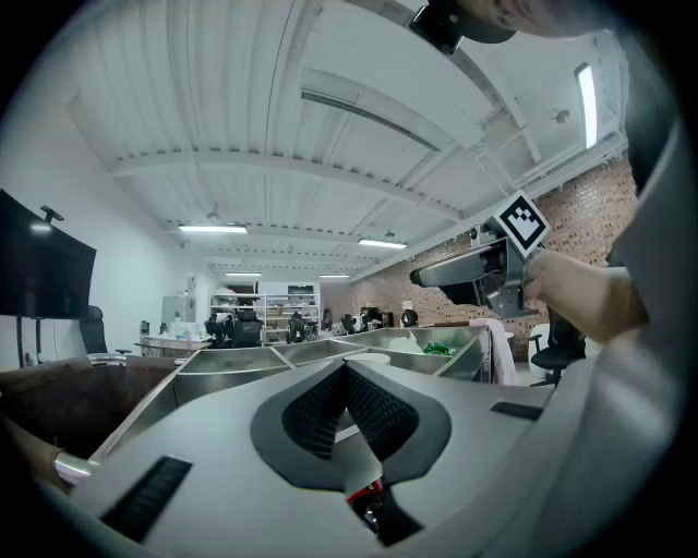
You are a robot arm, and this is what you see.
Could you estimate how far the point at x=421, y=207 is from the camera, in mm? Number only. 2449
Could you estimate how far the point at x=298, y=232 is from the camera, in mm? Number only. 3229
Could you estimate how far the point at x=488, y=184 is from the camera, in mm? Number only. 2026
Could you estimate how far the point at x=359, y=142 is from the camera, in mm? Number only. 1500
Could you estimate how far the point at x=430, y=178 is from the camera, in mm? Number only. 2040
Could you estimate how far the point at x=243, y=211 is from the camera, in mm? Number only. 2426
